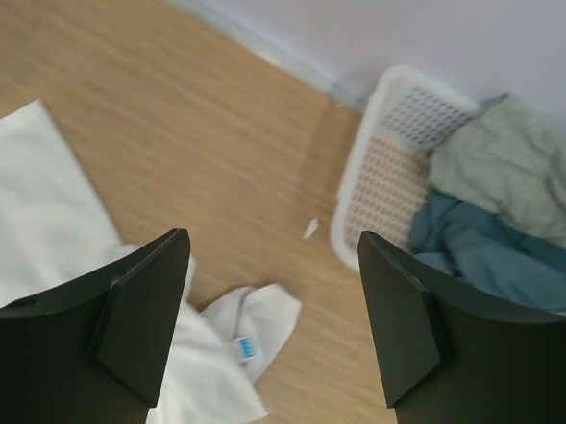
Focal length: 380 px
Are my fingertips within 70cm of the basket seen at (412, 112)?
Yes
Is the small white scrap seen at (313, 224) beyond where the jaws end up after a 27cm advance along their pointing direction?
No
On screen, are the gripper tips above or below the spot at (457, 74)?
Below
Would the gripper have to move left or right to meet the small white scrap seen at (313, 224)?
Right
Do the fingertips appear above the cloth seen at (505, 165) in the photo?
No
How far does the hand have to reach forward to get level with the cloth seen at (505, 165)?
24.2cm
